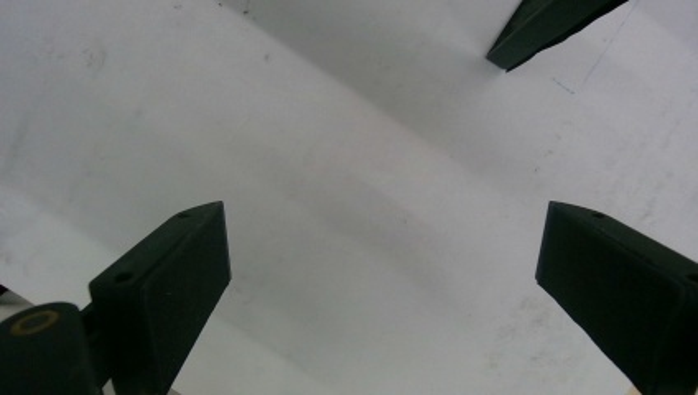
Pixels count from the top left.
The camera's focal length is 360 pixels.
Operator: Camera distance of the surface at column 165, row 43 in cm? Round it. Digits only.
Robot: 18
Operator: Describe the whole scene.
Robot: Two dark gripper jaws reach in from the lower left and right, held apart over a pale, scuffed surface. A dark, narrow object comes in from the top edge, right of centre. Soft bands of shadow run diagonally across the surface, which is otherwise mostly empty.
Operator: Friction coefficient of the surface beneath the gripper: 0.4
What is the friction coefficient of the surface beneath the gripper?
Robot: 0.4
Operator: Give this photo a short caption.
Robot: Open gripper above a bare surface
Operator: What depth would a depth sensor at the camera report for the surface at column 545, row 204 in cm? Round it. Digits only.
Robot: 19
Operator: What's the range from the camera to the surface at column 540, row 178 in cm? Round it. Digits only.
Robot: 19
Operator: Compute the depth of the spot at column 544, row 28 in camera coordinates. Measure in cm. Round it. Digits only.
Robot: 15
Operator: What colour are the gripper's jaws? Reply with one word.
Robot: Black
